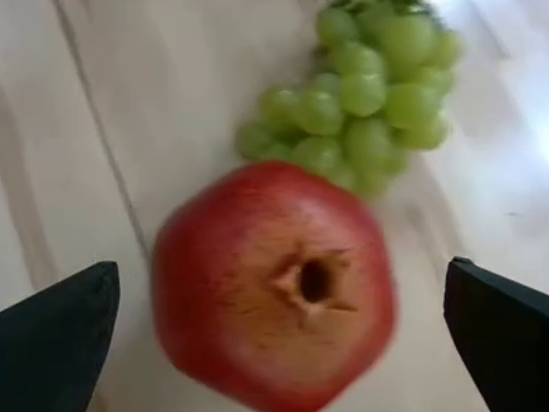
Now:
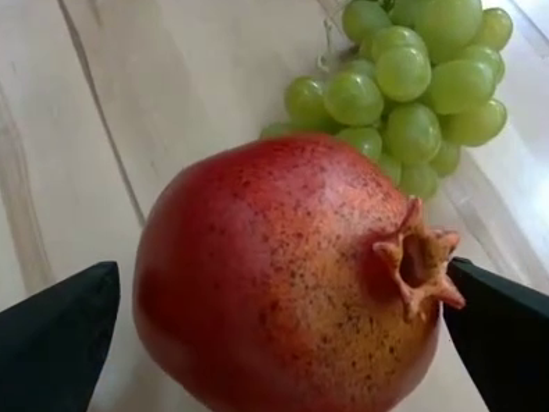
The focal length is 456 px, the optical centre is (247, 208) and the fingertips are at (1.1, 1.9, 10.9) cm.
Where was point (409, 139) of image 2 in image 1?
[364, 150]
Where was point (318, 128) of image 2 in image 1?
[288, 133]
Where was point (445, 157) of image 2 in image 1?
[394, 162]
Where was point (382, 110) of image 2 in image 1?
[343, 122]
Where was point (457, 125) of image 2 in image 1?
[407, 136]
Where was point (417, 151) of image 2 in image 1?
[370, 159]
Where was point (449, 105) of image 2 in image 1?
[400, 120]
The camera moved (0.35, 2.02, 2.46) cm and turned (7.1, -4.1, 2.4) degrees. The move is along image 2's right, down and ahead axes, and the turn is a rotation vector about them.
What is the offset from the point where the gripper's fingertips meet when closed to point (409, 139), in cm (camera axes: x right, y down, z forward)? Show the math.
Match in image 1: (364, 150)
Lens distortion: small
Without the rotation = (364, 150) rotated by (-7.1, 4.1, -2.4) degrees = (397, 201)
Parallax in y = 201 − 139 = 62 px
Pixels from centre = 201 − 208 = -7 px
Depth = (focal length × move down − pixels from centre × move ahead) ÷ parallax = (456 × 2.02 − (-7) × 2.46) ÷ 62 = (921.12 − (-17.22)) ÷ 62 = 938.34 ÷ 62 = 15.1 cm
Right of the camera = (x − centre x) × depth ÷ focal length = (409 − 247) × 15.1 ÷ 456 = 5.4 cm
Down from the camera = (y − centre y) × depth ÷ focal length = (139 − 208) × 15.1 ÷ 456 = -2.3 cm
Offset = (right, down, depth) − fingertips = (5.4, -2.3, 15.1) − (1.1, 1.9, 10.9) = (4.3, -4.2, 4.2) cm
Between the fingers? no
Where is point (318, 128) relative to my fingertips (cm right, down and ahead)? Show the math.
Match in image 1: (288, 133)
Lens distortion: small
Without the rotation = (288, 133) rotated by (-7.1, 4.1, -2.4) degrees = (318, 187)
Parallax in y = 187 − 128 = 59 px
Pixels from centre = 187 − 208 = -21 px
Depth = (focal length × move down − pixels from centre × move ahead) ÷ parallax = (456 × 2.02 − (-21) × 2.46) ÷ 59 = (921.12 − (-51.66)) ÷ 59 = 972.78 ÷ 59 = 16.5 cm
Right of the camera = (x − centre x) × depth ÷ focal length = (318 − 247) × 16.5 ÷ 456 = 2.6 cm
Down from the camera = (y − centre y) × depth ÷ focal length = (128 − 208) × 16.5 ÷ 456 = -2.9 cm
Offset = (right, down, depth) − fingertips = (2.6, -2.9, 16.5) − (1.1, 1.9, 10.9) = (1.5, -4.8, 5.6) cm
Between the fingers? no
